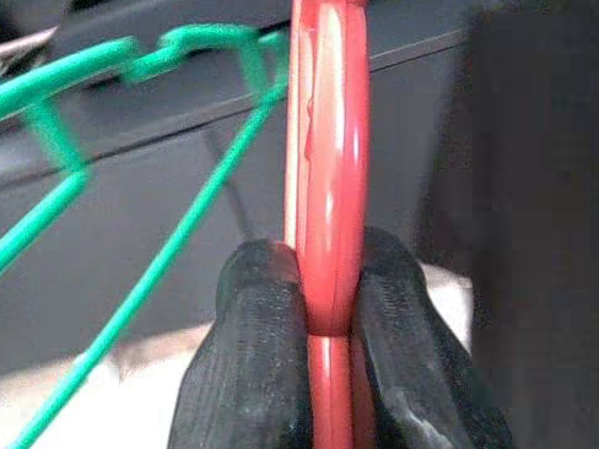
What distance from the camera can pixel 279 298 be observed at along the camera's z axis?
7.0 cm

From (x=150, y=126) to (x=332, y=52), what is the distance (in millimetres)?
494

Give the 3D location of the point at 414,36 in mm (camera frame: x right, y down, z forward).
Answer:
(122, -202, 533)

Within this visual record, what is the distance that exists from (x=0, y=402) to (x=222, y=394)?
1169 millimetres

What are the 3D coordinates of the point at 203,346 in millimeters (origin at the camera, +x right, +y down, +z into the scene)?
(-13, 17, 67)

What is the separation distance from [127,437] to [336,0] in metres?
0.975

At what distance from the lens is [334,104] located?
0.233ft

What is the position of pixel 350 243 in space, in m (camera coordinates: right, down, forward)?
(0.007, 0.003, 0.073)

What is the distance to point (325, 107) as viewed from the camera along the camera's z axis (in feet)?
0.234

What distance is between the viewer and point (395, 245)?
8.6 cm

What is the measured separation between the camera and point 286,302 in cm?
7.0

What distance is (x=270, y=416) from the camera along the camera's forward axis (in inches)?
2.20

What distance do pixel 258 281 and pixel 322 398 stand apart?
0.020 metres

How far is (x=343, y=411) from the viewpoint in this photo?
0.236 ft

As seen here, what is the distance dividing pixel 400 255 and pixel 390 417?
3.0 centimetres

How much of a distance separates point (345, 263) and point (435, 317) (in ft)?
0.048

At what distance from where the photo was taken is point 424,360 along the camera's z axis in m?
0.062

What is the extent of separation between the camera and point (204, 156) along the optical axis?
1.827 ft
